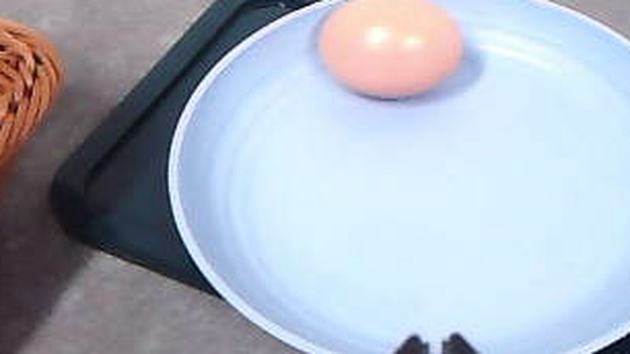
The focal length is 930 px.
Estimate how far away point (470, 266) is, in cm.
33.6
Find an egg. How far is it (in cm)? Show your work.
Position in the image: (394, 44)
Endpoints: (320, 45), (462, 45)
Size in the image = 462 − 320 = 142 px
Real size ≈ 5.7 cm
Distance from the camera = focal length × real size / size in the image = 930 × 5.7 / 142 = 37.3 cm
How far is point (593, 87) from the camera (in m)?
0.389
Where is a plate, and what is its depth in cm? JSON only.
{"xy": [521, 208], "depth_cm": 35.4}
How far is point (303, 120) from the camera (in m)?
0.379
